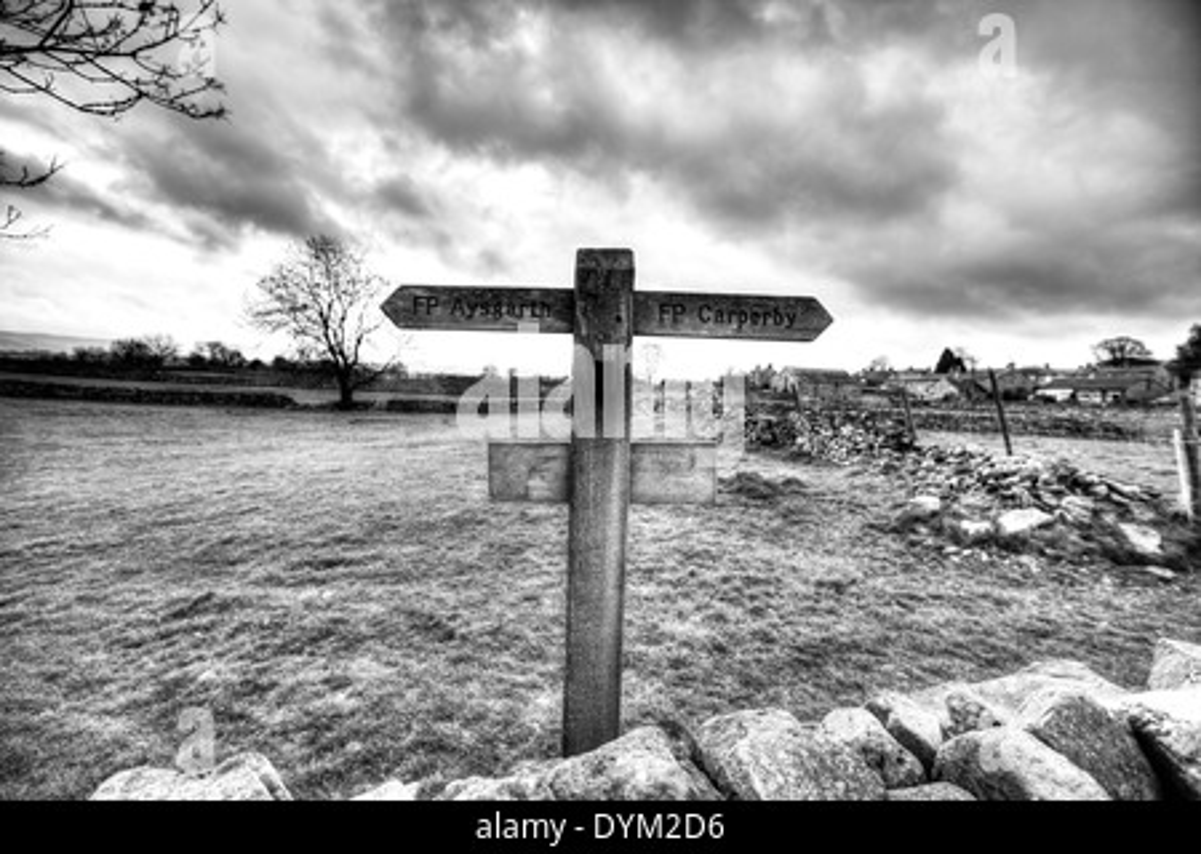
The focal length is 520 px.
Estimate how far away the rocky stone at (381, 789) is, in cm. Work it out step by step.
Edges: (351, 797), (417, 796)
Real size ≈ 23.5 cm
Size in the image = √((417 − 351)² + (797 − 796)²) = 66 px
Distance = focal length × real size / size in the image = 520 × 23.5 / 66 = 185.2 cm
